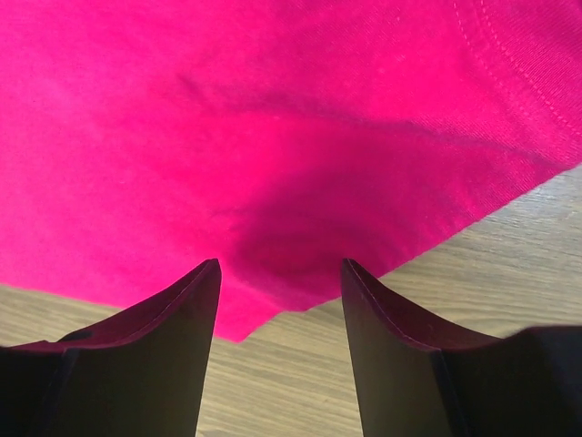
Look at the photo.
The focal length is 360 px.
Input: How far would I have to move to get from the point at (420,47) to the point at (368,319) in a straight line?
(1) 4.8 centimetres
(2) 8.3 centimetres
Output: 2
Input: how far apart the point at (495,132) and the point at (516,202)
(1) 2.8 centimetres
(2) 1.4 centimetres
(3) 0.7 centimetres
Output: 1
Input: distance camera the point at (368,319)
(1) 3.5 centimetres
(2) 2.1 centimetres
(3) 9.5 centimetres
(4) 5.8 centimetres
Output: 3
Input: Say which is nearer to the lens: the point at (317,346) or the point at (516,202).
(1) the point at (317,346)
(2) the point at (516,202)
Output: 2
